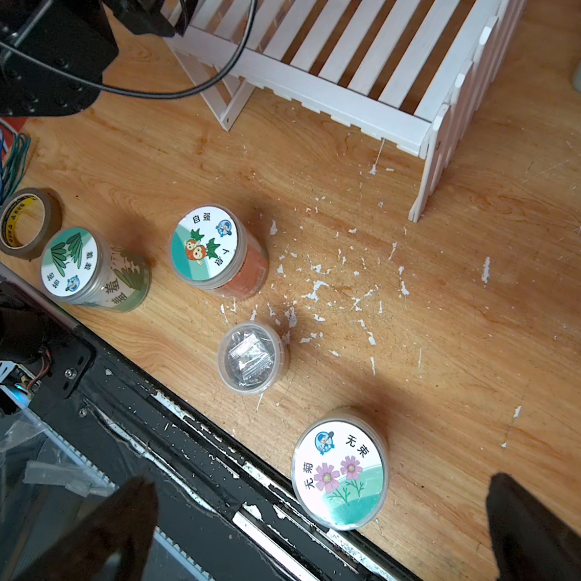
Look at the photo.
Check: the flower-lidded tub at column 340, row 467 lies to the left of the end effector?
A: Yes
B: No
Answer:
B
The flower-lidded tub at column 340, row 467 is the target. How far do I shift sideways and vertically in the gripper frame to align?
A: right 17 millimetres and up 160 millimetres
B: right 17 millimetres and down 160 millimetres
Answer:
B
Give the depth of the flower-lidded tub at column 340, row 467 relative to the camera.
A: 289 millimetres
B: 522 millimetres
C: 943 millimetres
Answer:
A
